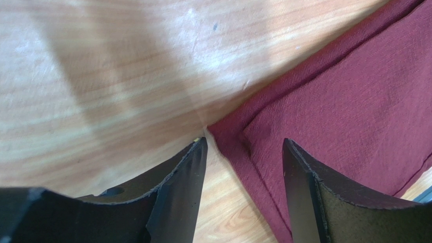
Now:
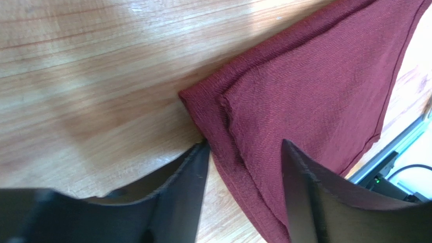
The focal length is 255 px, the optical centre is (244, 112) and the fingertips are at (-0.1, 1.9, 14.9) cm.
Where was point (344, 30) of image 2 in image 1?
[360, 57]
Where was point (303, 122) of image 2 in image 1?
[335, 145]
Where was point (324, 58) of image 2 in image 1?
[346, 84]
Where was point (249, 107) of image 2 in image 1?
[270, 138]
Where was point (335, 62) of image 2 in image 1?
[362, 86]
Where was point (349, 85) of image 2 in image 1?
[384, 105]
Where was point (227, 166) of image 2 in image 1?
[249, 188]
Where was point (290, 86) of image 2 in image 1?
[311, 115]
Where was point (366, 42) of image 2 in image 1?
[394, 62]
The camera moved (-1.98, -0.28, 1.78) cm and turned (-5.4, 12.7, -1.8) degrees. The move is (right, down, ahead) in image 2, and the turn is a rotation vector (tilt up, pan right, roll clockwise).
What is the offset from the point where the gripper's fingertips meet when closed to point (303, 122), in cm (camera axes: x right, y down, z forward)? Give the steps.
Same point in image 1: (335, 145)
Lens distortion: small
Without the rotation = (335, 145) rotated by (5.4, -12.7, 1.8) degrees = (274, 121)
Disparity in x = 274 - 303 = -29 px
Pixels from centre = 274 - 244 = 30 px
Depth = (focal length * move right - pixels from centre * move ahead) / disparity = (255 * (-1.98) - 30 * 1.78) / (-29) = (-504.9 - 53.4) / (-29) = -558.3 / (-29) = 19.3 cm
Right of the camera = (x - centre x) * depth / focal length = (303 - 244) * 19.3 / 255 = 4.5 cm
Down from the camera = (y - centre y) * depth / focal length = (122 - 112) * 19.3 / 255 = 0.8 cm
From the fingertips = (right, down, depth) - fingertips = (4.5, 0.8, 19.3) - (-0.1, 1.9, 14.9) = (4.6, -1.1, 4.4) cm
Between the fingers? no
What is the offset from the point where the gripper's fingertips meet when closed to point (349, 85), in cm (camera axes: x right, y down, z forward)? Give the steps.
Same point in image 1: (384, 105)
Lens distortion: small
Without the rotation = (384, 105) rotated by (5.4, -12.7, 1.8) degrees = (319, 86)
Disparity in x = 319 - 349 = -30 px
Pixels from centre = 319 - 244 = 75 px
Depth = (focal length * move right - pixels from centre * move ahead) / disparity = (255 * (-1.98) - 75 * 1.78) / (-30) = (-504.9 - 133.5) / (-30) = -638.4 / (-30) = 21.3 cm
Right of the camera = (x - centre x) * depth / focal length = (349 - 244) * 21.3 / 255 = 8.8 cm
Down from the camera = (y - centre y) * depth / focal length = (85 - 112) * 21.3 / 255 = -2.3 cm
From the fingertips = (right, down, depth) - fingertips = (8.8, -2.3, 21.3) - (-0.1, 1.9, 14.9) = (8.9, -4.2, 6.4) cm
Between the fingers? no
